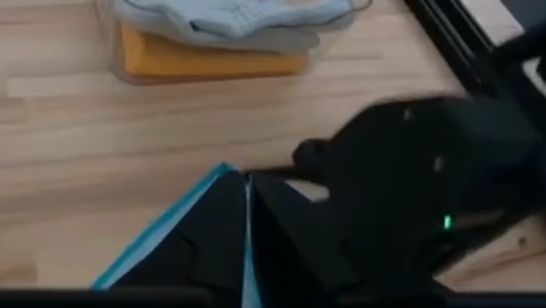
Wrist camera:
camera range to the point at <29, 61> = 16.7 in
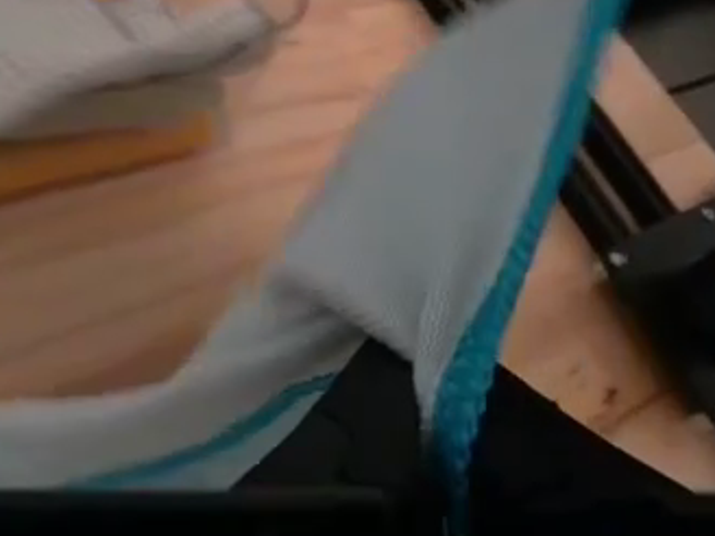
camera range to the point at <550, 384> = 16.2 in
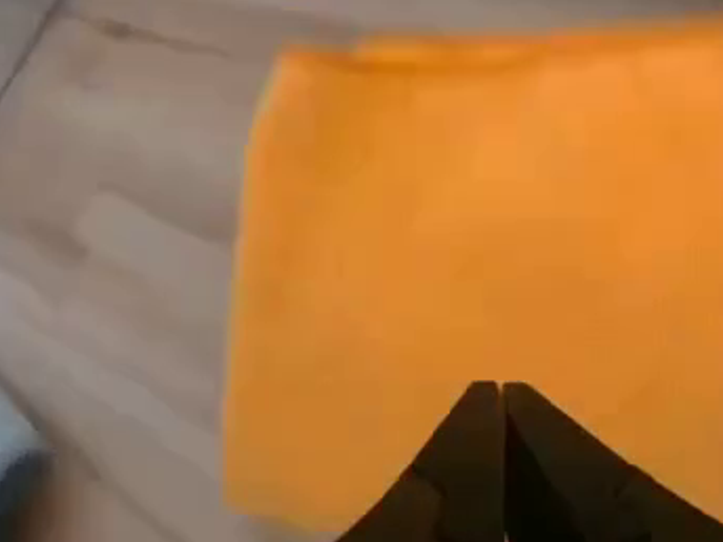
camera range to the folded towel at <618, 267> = 6.6 in
